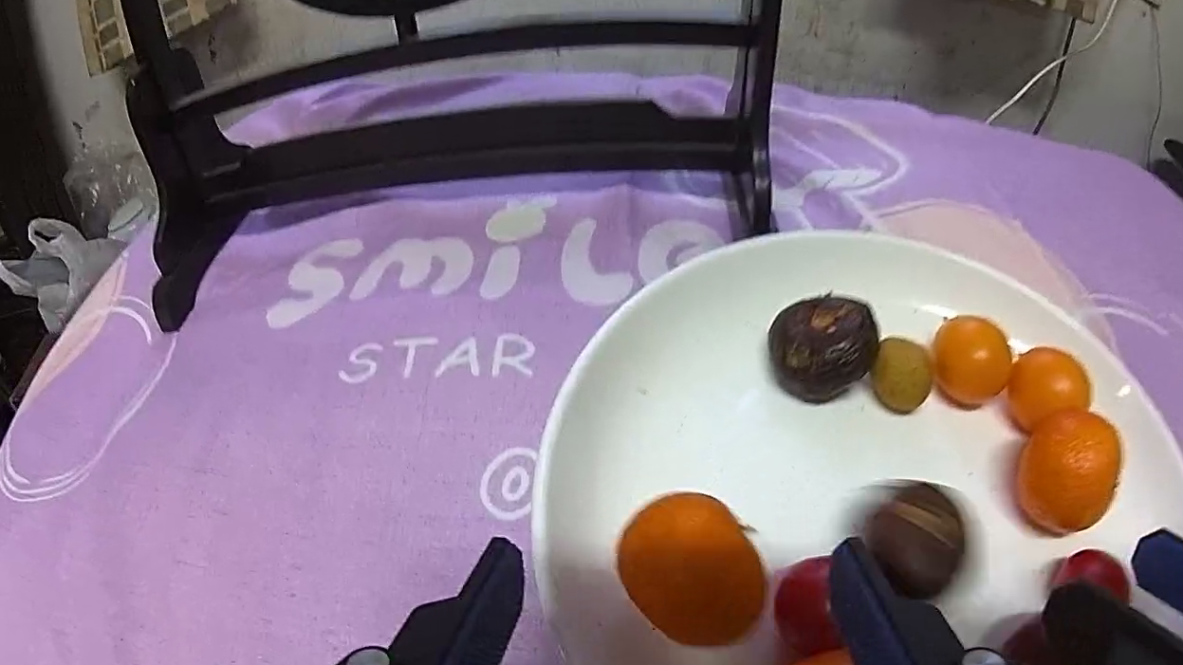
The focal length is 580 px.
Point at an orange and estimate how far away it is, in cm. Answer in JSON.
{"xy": [691, 568], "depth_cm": 15.5}
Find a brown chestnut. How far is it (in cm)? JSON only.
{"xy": [916, 540], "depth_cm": 15.6}
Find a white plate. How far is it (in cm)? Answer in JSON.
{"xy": [646, 388], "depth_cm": 20.9}
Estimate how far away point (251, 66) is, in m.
0.69
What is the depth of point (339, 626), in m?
0.16
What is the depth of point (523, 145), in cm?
27.6
